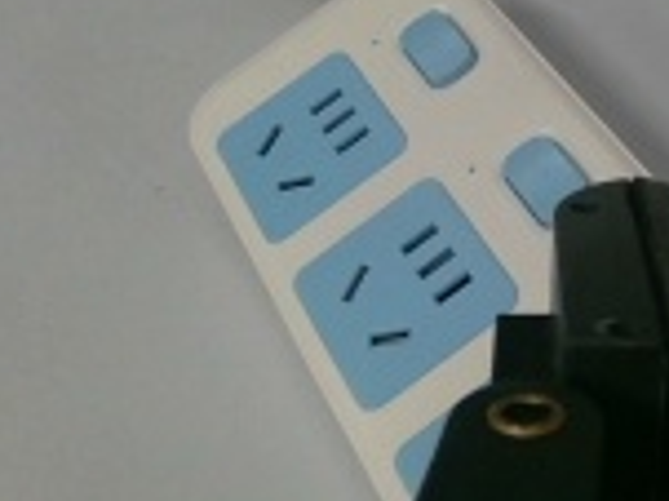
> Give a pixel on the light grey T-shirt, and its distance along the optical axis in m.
I'd need a view that shows the light grey T-shirt, and this one doesn't.
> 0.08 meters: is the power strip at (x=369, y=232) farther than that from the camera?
Yes.
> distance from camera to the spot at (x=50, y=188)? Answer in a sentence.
It's 0.274 meters away.
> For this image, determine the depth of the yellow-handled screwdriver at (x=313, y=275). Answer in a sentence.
The camera can't see the yellow-handled screwdriver from here.
